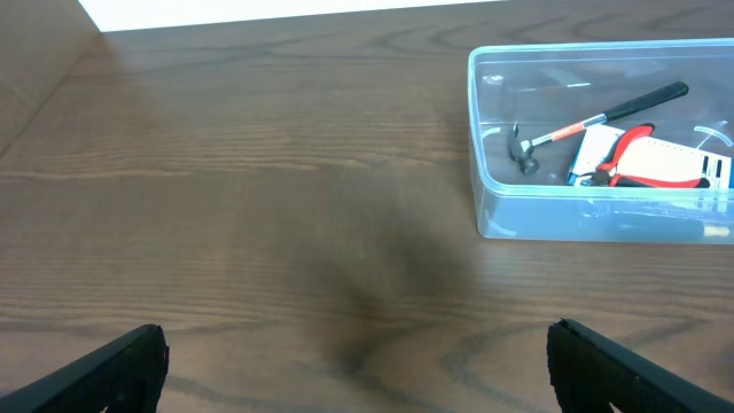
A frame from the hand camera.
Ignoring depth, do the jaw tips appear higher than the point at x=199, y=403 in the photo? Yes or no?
Yes.
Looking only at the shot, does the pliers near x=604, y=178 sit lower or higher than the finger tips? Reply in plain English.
In the shot, the pliers near x=604, y=178 appears higher than the finger tips.
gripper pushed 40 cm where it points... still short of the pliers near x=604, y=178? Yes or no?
No
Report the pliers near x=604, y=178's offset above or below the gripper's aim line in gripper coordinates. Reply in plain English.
The up/down offset of the pliers near x=604, y=178 from the tool axis, in gripper coordinates, is 6.0 cm down.
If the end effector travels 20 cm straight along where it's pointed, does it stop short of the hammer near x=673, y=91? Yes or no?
Yes
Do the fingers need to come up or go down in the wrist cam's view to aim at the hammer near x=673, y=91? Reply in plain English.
Going by the hand-eye camera, the hand must shift toward the hammer near x=673, y=91 up.
